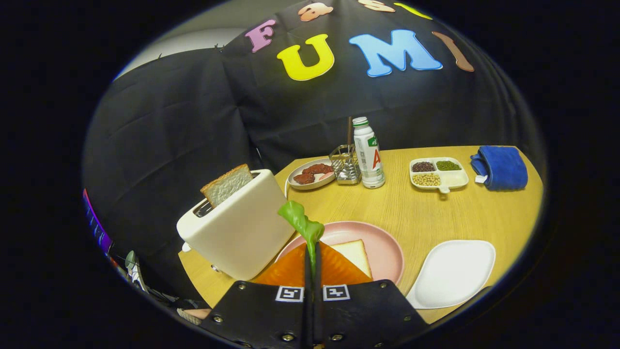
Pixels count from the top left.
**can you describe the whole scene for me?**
it's a fisheye view of a light wooden table set up with a white toaster, a pink plate with bread, a bottle, a divided dish of small foods and a folded blue cloth. a gripper in the foreground is holding a green leaf near the plate. behind the table there's a black cloth backdrop with colorful letters on it.

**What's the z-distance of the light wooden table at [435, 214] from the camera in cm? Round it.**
24 centimetres

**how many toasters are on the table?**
there's one toaster.

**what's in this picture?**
a gripper is holding a green leaf over a plate with bread on it, on a wooden table with a toaster and other food items.

